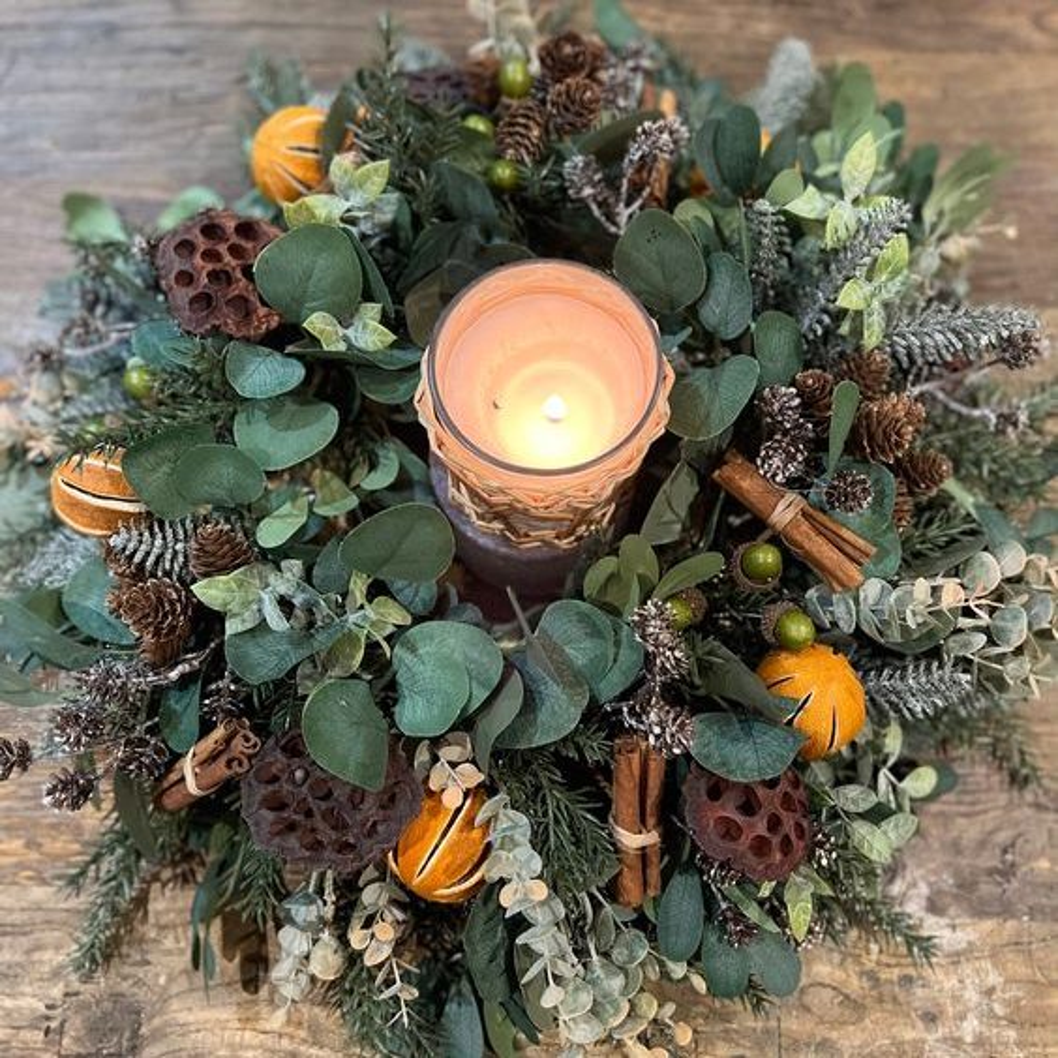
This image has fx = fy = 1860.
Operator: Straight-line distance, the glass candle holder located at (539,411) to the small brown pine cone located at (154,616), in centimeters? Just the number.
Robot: 19.5
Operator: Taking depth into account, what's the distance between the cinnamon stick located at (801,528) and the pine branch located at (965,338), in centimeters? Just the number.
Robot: 11.6
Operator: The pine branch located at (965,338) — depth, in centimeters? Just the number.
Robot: 83.5
